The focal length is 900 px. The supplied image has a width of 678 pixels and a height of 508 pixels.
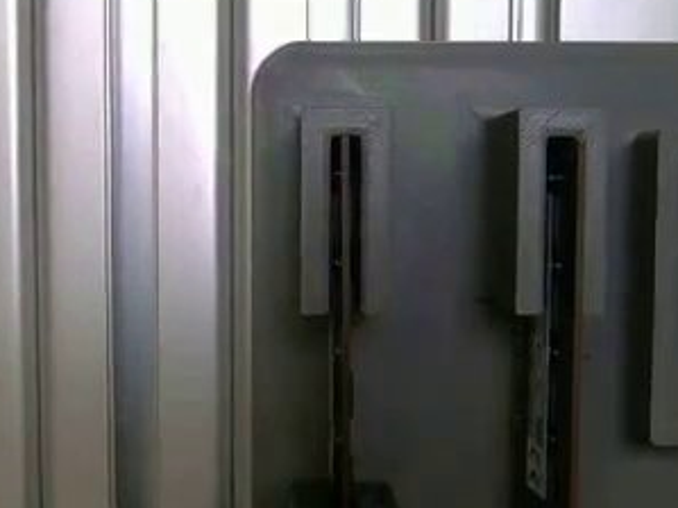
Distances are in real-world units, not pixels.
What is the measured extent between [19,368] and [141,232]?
37 millimetres

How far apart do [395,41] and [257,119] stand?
0.030m

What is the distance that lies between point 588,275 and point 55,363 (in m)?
0.103

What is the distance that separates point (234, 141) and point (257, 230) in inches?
0.75

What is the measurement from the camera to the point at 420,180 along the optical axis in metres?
0.169

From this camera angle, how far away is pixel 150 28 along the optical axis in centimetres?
17.5

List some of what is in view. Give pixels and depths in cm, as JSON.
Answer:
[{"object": "ram", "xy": [343, 307], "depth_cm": 15.7}, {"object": "grey holder tray", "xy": [456, 463], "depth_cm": 17.4}]

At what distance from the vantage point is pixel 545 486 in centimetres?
15.9

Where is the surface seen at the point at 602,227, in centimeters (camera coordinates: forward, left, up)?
(15.1, -4.3, 0.4)

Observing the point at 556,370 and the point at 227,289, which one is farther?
the point at 227,289

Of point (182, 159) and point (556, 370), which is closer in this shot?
point (556, 370)

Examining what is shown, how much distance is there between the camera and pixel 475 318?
0.172m

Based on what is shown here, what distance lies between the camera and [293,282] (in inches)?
6.69

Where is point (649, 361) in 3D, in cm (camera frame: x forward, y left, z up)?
(16.9, -5.7, -2.0)

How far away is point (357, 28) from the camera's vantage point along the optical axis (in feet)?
0.580

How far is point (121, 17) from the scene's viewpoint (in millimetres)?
174

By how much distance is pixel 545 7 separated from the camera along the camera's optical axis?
179 mm
